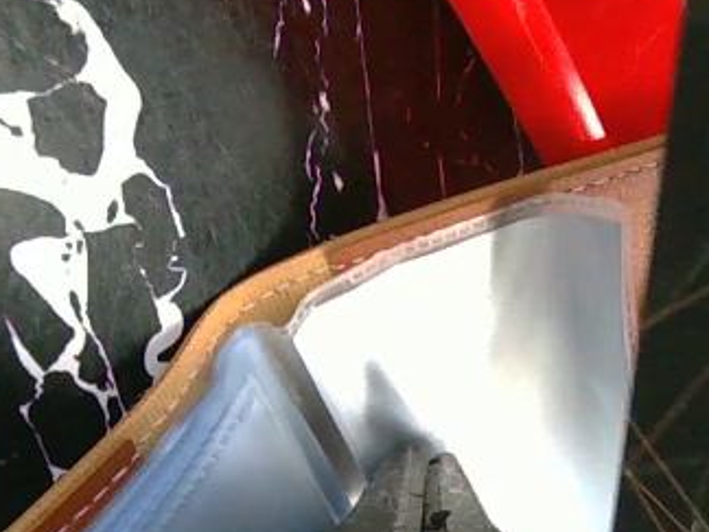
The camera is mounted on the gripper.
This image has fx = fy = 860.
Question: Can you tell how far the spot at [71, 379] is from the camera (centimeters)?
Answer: 10.9 cm

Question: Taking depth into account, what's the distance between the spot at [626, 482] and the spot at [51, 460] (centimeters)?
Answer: 7.5 cm

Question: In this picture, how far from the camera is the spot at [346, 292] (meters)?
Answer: 0.127 m

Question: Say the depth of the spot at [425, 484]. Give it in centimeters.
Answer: 12.5 cm

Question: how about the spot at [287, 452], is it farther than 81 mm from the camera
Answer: yep

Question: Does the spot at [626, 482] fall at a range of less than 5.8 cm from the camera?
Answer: nope

